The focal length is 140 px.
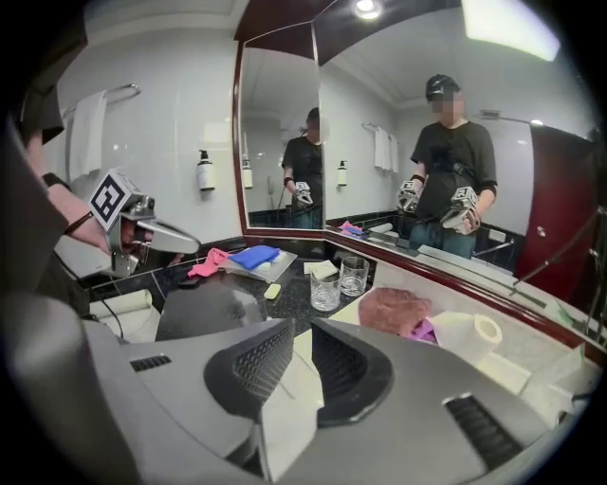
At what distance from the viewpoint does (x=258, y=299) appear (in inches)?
15.24

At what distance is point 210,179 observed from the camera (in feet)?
1.513

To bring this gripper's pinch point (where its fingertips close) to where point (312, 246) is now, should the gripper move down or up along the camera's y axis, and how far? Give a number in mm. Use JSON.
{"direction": "up", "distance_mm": 49}

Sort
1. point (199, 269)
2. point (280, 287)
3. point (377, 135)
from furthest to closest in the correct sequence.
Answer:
point (377, 135), point (199, 269), point (280, 287)

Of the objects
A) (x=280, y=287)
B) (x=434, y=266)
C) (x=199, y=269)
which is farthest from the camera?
(x=199, y=269)

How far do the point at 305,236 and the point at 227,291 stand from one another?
355 mm

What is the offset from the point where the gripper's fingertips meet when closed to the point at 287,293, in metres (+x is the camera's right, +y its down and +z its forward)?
(-0.047, 0.090, 0.309)

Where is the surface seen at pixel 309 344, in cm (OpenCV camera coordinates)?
(0.8, 20.2, 25.9)

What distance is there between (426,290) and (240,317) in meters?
0.464

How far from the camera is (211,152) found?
0.467m

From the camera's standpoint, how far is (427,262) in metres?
0.276

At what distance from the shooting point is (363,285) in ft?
1.275

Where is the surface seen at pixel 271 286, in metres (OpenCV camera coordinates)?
(-0.103, 0.124, 0.417)

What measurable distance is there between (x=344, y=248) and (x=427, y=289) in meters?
0.279

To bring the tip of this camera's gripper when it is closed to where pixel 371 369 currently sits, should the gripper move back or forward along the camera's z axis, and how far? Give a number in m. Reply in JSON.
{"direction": "back", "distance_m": 0.062}

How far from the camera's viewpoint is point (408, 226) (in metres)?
1.415

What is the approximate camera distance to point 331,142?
78.6 cm

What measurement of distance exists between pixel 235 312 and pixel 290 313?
148 mm

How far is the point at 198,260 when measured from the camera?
0.568 meters

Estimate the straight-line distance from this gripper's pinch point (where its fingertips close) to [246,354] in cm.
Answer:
5.5

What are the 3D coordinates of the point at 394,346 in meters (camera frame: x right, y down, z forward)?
(0.044, 0.051, 0.056)

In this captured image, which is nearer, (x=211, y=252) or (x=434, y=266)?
(x=434, y=266)

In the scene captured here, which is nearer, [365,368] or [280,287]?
[365,368]

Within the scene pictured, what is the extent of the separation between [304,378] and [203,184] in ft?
2.159

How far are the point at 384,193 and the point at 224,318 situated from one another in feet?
5.126

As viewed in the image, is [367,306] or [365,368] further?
[367,306]

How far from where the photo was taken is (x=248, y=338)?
67mm
